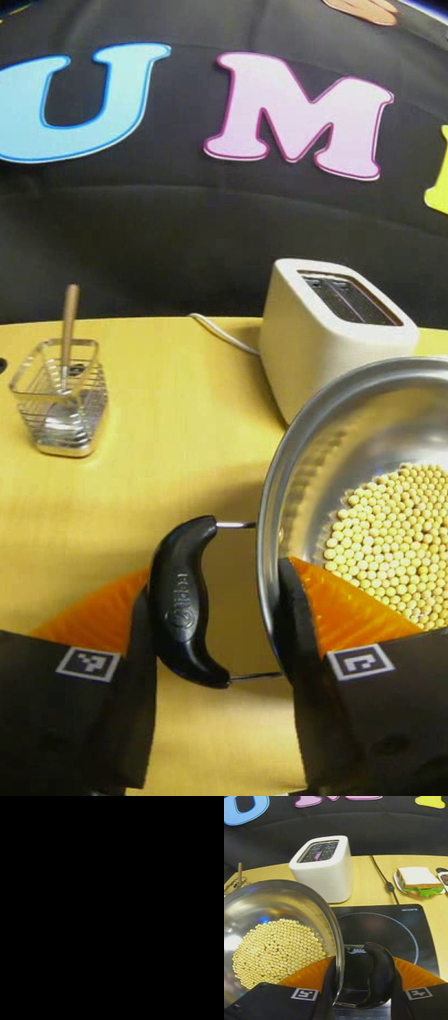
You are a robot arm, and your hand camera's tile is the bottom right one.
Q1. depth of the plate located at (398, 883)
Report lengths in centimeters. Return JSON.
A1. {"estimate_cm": 37.1}

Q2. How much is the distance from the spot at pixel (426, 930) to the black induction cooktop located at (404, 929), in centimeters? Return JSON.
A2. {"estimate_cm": 4.8}

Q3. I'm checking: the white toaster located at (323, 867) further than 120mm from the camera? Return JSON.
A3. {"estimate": true}

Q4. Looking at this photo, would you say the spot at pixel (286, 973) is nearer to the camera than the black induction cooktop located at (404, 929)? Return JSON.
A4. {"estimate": true}

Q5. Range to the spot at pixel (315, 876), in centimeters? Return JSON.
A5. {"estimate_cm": 30.2}

